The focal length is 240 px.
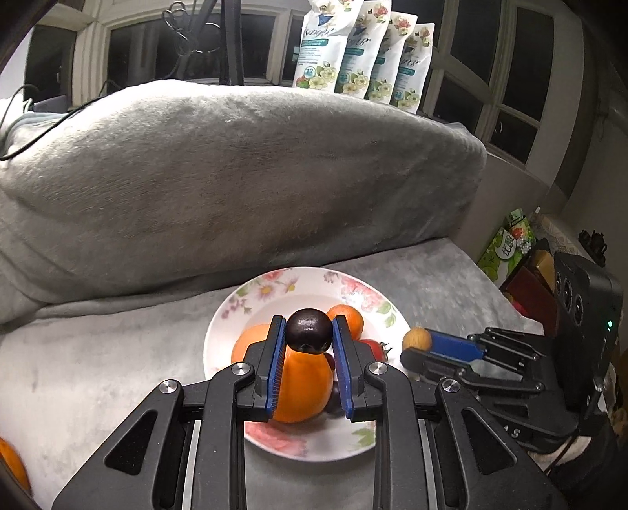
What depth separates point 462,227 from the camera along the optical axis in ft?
1.470

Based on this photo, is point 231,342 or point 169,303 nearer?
point 231,342

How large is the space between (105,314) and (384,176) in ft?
1.132

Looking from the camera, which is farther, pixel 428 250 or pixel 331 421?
pixel 428 250

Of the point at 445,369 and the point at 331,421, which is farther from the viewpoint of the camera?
the point at 331,421

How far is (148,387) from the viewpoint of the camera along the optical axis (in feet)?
0.492

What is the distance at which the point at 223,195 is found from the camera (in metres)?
0.173

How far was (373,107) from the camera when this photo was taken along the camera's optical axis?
19.7cm

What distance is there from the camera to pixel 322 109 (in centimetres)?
17.1

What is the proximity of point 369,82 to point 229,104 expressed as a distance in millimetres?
341

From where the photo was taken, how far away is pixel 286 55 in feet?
2.111

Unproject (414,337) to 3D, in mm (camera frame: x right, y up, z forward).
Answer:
(79, -58, 164)

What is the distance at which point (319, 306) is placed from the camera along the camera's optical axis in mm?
233

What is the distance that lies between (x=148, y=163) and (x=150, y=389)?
0.588 ft

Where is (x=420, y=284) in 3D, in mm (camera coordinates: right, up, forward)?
(147, -31, 296)

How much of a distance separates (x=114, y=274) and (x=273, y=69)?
2.838 ft

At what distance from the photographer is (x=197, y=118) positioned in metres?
0.132

